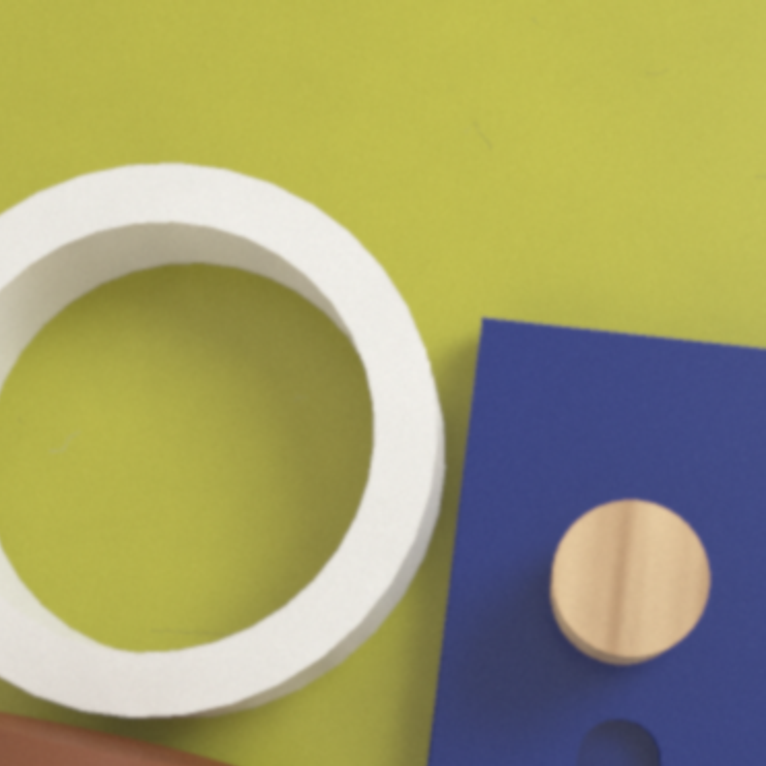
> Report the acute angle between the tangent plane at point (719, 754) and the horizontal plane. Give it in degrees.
0°.
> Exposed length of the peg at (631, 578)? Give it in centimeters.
2.5 cm.
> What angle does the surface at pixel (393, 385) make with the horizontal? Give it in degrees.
0°.
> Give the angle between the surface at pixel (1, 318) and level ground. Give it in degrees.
90°.
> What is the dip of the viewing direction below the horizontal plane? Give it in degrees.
76°.
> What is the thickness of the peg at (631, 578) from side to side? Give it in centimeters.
2.5 cm.
